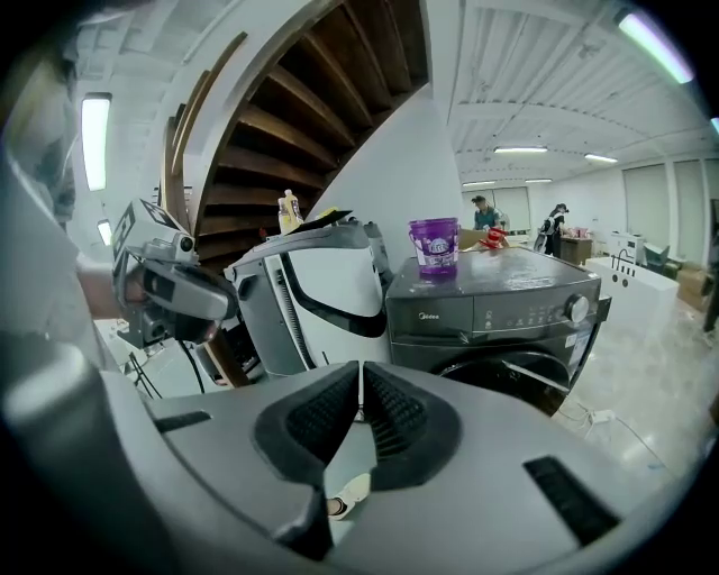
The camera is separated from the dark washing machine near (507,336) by 0.33 m.
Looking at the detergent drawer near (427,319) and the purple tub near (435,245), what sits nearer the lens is the detergent drawer.
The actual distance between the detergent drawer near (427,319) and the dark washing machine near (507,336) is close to 0.21 m.
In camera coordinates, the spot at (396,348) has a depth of 0.47 m.
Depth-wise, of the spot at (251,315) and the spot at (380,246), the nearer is the spot at (251,315).
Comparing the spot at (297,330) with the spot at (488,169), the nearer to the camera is the spot at (297,330).
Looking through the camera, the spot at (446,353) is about 0.40 m away.
